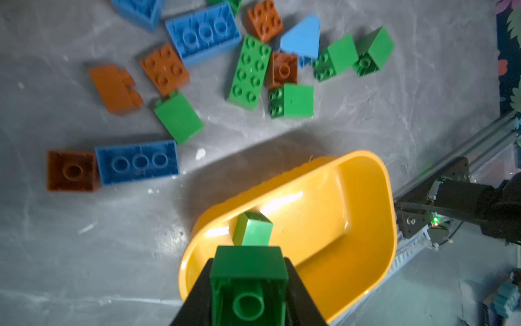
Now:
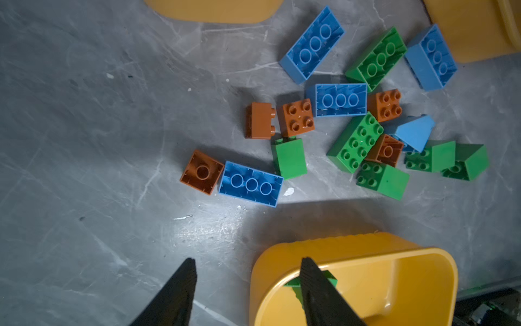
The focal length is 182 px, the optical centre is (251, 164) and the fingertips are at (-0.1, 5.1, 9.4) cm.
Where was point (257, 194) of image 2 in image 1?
[153, 170]
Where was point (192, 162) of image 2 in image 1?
[52, 166]
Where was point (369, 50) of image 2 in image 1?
out of view
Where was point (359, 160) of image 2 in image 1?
[255, 91]
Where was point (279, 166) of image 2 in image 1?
[168, 130]
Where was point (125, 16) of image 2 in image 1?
out of view
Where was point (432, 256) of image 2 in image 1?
[356, 161]
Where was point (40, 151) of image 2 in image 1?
out of view
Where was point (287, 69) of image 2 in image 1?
[131, 18]
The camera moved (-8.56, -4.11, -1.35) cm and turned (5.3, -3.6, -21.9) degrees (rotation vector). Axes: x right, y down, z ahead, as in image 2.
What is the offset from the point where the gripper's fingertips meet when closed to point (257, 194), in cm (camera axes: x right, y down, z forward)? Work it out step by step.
Same point in image 1: (153, 170)
Lens distortion: small
Corrected for the turn = (153, 170) rotated by (-5.3, 3.6, 21.9) degrees = (169, 152)
Disparity in x = 169 - 257 = -88 px
Pixels from centre = 169 - 251 = -82 px
Depth = (focal length * move right - pixels from centre * move ahead) / disparity = (182 * (-8.56) - (-82) * (-1.35)) / (-88) = (-1557.92 - 110.7) / (-88) = -1668.62 / (-88) = 19.0 cm
Right of the camera: about 0.7 cm
Down from the camera: about 3.0 cm
Offset = (right, down, depth) - fingertips = (0.7, 3.0, 19.0) - (-0.1, 5.1, 9.4) = (0.8, -2.1, 9.6) cm
Would the fingertips close on that exact spot? no
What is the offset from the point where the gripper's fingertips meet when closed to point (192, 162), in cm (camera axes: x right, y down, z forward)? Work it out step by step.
Same point in image 1: (52, 166)
Lens distortion: small
Corrected for the turn = (52, 166) rotated by (-5.3, 3.6, 21.9) degrees = (87, 115)
Disparity in x = 87 - 192 = -105 px
Pixels from centre = 87 - 251 = -164 px
Depth = (focal length * move right - pixels from centre * move ahead) / disparity = (182 * (-8.56) - (-164) * (-1.35)) / (-105) = (-1557.92 - 221.4) / (-105) = -1779.32 / (-105) = 16.9 cm
Right of the camera = (x - centre x) * depth / focal length = (192 - 251) * 16.9 / 182 = -5.5 cm
Down from the camera = (y - centre y) * depth / focal length = (162 - 164) * 16.9 / 182 = -0.2 cm
Offset = (right, down, depth) - fingertips = (-5.5, -0.2, 16.9) - (-0.1, 5.1, 9.4) = (-5.4, -5.3, 7.5) cm
Would the fingertips close on that exact spot? no
